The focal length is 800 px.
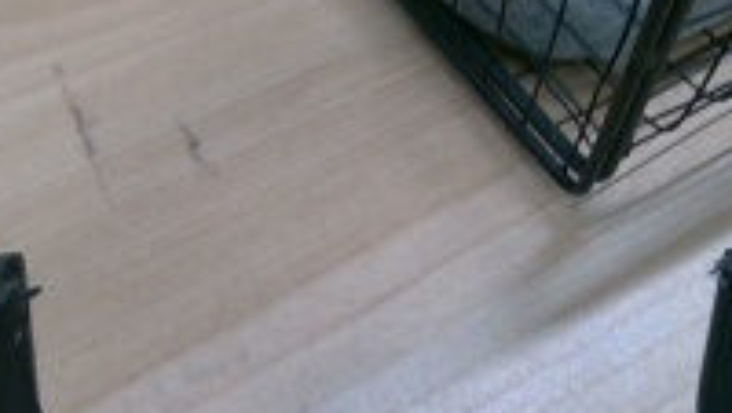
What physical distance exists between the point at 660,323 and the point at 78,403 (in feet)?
0.356

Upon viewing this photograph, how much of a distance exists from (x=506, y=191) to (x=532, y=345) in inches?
1.29

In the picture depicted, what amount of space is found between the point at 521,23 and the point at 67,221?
10.2 cm

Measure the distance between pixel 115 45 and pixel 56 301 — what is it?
0.067 metres

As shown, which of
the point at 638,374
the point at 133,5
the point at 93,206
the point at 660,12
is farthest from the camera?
the point at 133,5

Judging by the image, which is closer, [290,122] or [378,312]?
[378,312]

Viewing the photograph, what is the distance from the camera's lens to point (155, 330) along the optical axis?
0.151m

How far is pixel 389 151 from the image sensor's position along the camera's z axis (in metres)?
0.170

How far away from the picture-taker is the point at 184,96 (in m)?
0.179

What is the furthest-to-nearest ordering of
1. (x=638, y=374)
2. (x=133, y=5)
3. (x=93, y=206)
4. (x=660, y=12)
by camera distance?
1. (x=133, y=5)
2. (x=93, y=206)
3. (x=638, y=374)
4. (x=660, y=12)

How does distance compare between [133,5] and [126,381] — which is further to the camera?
[133,5]

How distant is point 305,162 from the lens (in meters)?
0.169

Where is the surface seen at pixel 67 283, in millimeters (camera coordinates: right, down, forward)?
(-61, 16, 156)

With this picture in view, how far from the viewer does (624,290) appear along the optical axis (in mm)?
153

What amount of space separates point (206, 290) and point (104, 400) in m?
0.029

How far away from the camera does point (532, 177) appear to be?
166mm

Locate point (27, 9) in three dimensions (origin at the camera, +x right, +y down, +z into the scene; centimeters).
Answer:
(-8.6, -5.0, 19.5)

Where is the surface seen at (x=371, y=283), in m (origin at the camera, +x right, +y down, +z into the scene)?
(0.001, 0.015, 0.155)

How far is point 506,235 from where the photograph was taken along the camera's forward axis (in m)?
0.159

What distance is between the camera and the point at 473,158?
0.553 ft

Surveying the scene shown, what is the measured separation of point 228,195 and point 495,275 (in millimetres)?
57

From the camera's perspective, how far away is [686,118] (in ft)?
0.564

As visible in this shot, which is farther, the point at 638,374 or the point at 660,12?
the point at 638,374
